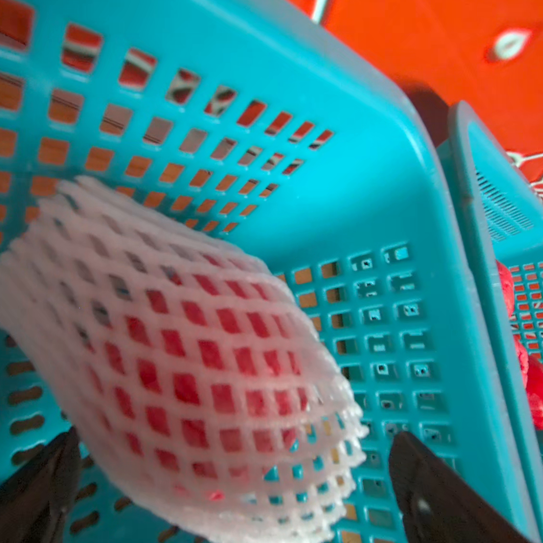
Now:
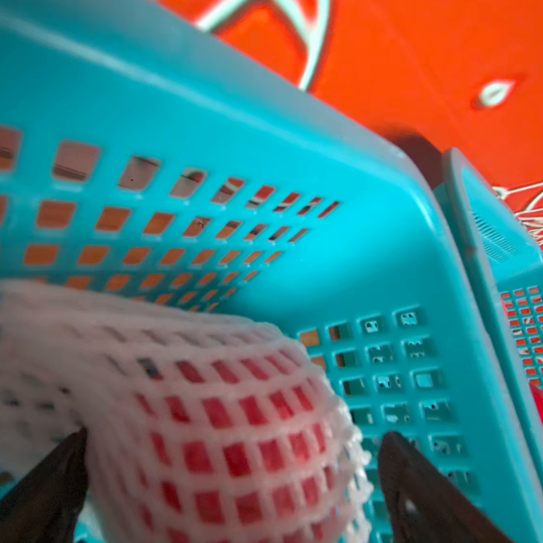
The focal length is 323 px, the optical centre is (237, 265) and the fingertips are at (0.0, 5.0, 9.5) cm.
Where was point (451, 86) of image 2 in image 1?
[465, 35]
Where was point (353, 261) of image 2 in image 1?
[347, 198]
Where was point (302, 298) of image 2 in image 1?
[299, 237]
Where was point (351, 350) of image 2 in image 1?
[341, 285]
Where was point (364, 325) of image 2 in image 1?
[355, 265]
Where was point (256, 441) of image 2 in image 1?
[230, 347]
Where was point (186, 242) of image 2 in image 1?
[183, 157]
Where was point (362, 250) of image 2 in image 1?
[356, 187]
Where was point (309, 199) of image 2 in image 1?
[301, 123]
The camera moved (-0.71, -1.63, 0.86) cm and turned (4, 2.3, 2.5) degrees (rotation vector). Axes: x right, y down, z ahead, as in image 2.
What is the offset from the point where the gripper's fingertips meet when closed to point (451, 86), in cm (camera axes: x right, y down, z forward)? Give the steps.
Same point in image 1: (465, 35)
Lens distortion: small
Corrected for the turn = (465, 35) rotated by (-4, -2.3, -2.5) degrees = (427, 64)
Shift in x = 427 - 451 = -24 px
Pixels from centre = 427 - 237 = 190 px
Depth = (focal length × move right - pixels from centre × move ahead) / shift = (323 × (-0.71) - 190 × 0.86) / (-24) = (-229.33 - 163.4) / (-24) = -392.73 / (-24) = 16.4 cm
Right of the camera ≈ 11.0 cm
Down from the camera ≈ -8.5 cm
Offset = (right, down, depth) - fingertips = (11.0, -8.5, 16.4) - (0.0, 5.0, 9.5) = (11.0, -13.5, 6.9) cm
Between the fingers? no
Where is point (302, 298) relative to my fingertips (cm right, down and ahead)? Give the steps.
Same point in image 1: (299, 237)
Lens distortion: small, but non-square pixels can throw off triangulation
Depth by eye ≈ 14.4 cm
Right of the camera = (x - centre x) × depth / focal length = (302 - 237) × 14.4 / 323 = 2.9 cm
Down from the camera = (y - centre y) × depth / focal length = (298 - 265) × 14.4 / 323 = 1.5 cm
Offset = (right, down, depth) - fingertips = (2.9, 1.5, 14.4) - (0.0, 5.0, 9.5) = (2.9, -3.5, 4.9) cm
Between the fingers? no
